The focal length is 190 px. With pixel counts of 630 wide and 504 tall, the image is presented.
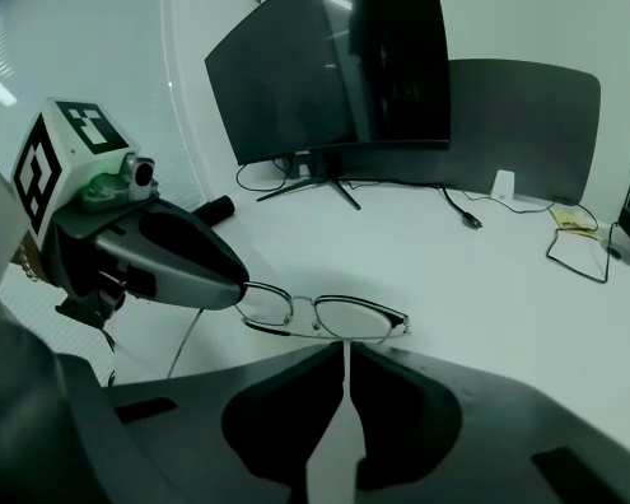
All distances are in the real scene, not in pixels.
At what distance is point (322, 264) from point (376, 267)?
68 millimetres

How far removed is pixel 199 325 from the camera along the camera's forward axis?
0.210 metres

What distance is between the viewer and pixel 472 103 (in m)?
0.210

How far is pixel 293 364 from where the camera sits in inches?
3.21

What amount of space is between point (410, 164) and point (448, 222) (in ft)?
0.630

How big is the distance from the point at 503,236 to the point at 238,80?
2.188 ft

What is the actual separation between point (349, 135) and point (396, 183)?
0.571 feet

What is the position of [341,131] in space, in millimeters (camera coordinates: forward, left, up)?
(333, -46, 233)

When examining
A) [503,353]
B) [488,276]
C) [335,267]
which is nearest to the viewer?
[503,353]

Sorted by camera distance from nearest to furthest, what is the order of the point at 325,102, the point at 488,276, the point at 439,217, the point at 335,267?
the point at 488,276 < the point at 335,267 < the point at 439,217 < the point at 325,102

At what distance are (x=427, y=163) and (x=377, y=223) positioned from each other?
0.199 meters

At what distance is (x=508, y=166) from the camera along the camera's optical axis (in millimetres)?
225

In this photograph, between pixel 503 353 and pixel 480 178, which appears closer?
pixel 503 353

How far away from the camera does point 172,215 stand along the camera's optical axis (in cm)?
14.6

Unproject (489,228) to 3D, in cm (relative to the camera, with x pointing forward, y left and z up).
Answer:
(21.0, -25.0, 3.3)

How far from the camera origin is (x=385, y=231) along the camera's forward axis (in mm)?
270

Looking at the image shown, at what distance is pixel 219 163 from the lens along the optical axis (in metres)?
0.767

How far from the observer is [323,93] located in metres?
0.302

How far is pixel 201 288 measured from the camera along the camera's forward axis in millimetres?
118

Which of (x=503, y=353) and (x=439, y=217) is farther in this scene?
(x=439, y=217)

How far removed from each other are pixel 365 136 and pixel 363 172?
0.158 m

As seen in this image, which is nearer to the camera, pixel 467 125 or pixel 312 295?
pixel 312 295

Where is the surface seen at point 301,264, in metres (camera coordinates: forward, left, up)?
(0.257, 0.019, -0.016)
